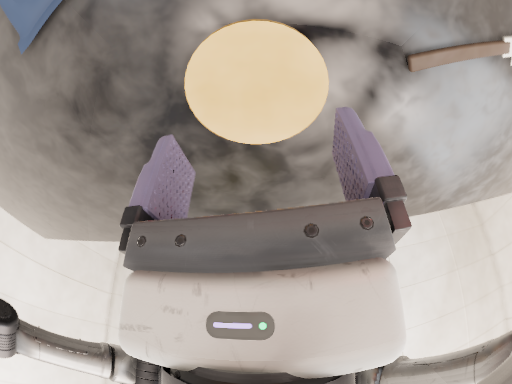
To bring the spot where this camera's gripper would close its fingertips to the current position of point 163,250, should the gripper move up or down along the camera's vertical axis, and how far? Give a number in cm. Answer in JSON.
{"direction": "down", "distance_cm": 5.0}

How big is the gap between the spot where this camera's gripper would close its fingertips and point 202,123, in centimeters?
7.0

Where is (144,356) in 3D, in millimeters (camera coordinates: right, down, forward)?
(-36, 52, 48)

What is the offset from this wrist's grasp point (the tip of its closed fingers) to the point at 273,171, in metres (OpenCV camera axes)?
(0.020, 0.007, 0.111)

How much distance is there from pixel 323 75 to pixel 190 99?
10.3 cm

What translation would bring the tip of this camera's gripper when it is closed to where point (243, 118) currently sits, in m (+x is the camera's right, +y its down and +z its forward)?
(-0.010, -0.031, 0.043)

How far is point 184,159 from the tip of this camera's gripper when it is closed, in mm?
48

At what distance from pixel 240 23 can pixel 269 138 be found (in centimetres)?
10.3

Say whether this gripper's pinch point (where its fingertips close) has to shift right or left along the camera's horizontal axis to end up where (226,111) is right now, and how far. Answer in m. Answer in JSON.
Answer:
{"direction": "left", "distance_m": 0.024}

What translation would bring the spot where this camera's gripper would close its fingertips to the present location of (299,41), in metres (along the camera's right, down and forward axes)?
(0.029, -0.069, -0.012)

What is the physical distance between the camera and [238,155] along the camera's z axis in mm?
218

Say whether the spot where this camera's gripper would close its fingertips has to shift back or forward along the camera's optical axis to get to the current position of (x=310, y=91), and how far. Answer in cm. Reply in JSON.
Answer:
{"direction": "forward", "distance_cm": 2.1}

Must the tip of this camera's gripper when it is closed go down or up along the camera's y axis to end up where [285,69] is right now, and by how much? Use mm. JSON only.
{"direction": "up", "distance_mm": 56}

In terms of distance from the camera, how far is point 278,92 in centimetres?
15.0

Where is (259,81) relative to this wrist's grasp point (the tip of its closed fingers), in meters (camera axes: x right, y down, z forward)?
(0.003, -0.050, 0.015)

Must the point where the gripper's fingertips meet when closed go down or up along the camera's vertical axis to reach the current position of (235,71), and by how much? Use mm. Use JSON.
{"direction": "up", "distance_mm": 55}

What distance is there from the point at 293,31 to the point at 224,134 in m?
0.105

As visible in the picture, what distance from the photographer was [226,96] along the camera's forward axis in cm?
15.3

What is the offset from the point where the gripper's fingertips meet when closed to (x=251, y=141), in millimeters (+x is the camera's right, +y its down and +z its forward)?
(-4, -16, 64)

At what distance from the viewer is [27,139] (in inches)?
6.55
